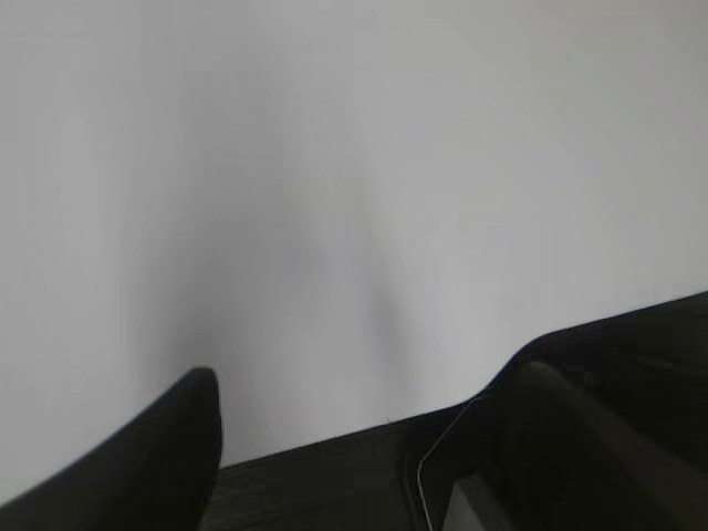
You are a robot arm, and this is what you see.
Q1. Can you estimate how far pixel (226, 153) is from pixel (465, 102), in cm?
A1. 13.8 centimetres

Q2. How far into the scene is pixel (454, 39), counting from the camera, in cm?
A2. 31.2 centimetres

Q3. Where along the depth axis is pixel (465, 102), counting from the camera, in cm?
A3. 30.7 centimetres

